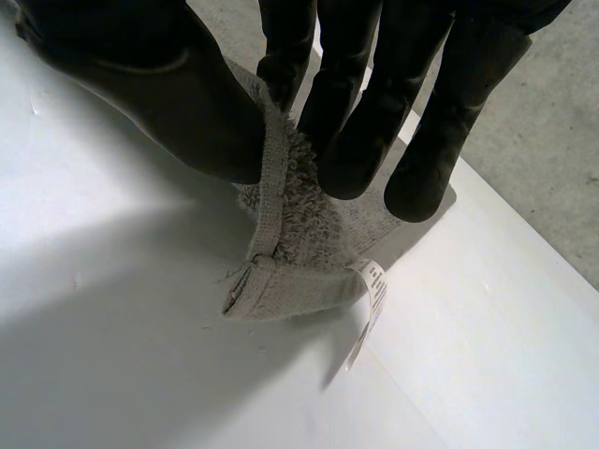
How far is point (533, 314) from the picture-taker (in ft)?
1.110

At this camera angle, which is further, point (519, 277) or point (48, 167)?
point (519, 277)

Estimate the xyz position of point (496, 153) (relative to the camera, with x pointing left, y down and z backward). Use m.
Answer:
(-0.336, -0.113, -0.615)

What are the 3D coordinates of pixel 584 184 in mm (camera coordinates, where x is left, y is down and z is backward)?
(-441, -56, -558)

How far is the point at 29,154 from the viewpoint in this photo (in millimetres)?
143

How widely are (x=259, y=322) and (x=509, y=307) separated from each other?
0.260 meters

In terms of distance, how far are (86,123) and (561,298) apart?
50.0cm

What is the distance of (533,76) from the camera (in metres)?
0.562

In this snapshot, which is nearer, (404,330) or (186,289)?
(186,289)

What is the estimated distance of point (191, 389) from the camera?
120 millimetres

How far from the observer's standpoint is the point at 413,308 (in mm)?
230

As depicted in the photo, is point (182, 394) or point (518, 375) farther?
point (518, 375)

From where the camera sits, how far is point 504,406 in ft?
0.719

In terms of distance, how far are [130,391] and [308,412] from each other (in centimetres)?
6.6

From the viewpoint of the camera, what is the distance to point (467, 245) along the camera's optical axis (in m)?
0.353

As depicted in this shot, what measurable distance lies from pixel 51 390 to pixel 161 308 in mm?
41

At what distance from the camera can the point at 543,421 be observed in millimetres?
232
